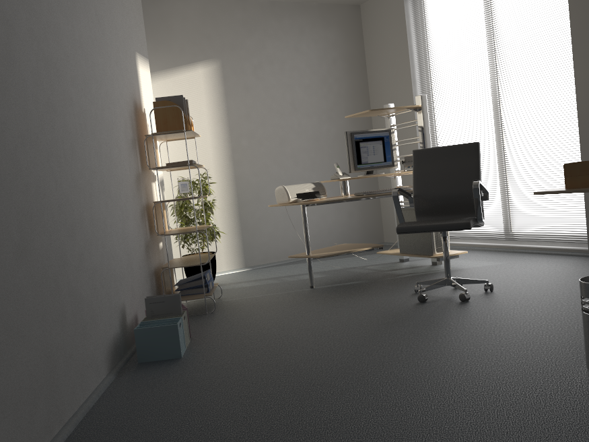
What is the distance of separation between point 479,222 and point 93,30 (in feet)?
8.96

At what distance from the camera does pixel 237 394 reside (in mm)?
2639

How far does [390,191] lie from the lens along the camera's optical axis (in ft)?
16.4

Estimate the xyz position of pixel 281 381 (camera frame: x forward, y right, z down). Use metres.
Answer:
(2.76, -0.06, 0.74)

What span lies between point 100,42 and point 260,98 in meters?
3.17

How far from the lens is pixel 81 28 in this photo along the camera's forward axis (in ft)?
10.8

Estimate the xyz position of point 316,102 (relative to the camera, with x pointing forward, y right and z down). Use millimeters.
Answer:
(7092, 255, -1402)

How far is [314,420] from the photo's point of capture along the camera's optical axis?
2.27m

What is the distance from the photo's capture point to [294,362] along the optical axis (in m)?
3.02

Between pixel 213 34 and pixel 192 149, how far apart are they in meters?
1.29

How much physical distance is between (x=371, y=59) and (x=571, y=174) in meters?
4.93

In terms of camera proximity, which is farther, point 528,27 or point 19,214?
point 528,27

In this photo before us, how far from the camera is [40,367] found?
2.23 meters

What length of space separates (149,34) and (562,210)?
171 inches

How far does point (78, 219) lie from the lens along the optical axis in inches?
113

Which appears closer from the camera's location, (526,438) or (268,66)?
(526,438)

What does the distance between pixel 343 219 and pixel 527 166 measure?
2331mm

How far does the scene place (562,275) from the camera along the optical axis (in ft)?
14.6

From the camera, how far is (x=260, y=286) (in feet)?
17.8

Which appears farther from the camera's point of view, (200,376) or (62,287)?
(200,376)

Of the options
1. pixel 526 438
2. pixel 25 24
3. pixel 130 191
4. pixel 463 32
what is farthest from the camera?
pixel 463 32

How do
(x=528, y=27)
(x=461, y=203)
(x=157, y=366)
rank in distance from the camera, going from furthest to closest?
(x=528, y=27), (x=461, y=203), (x=157, y=366)

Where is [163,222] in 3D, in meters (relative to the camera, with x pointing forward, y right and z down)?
(4.42, -0.98, 0.01)
